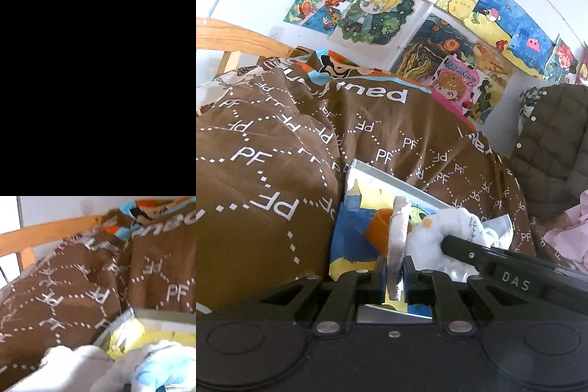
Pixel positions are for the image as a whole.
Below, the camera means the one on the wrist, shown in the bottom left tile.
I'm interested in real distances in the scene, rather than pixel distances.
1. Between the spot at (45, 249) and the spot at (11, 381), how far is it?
The real-world distance between the spot at (11, 381) and the spot at (45, 249) is approximately 53.0 centimetres.
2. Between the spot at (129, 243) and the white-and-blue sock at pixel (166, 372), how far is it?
The real-world distance between the white-and-blue sock at pixel (166, 372) and the spot at (129, 243) is approximately 47.4 centimetres.
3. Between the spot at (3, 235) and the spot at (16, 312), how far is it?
The real-world distance between the spot at (16, 312) and the spot at (3, 235) is approximately 27.2 centimetres.
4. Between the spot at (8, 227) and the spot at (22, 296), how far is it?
The real-world distance between the spot at (22, 296) and the spot at (8, 227) is approximately 127.9 centimetres.
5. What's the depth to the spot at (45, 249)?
The camera depth at the spot at (45, 249) is 70.5 centimetres.
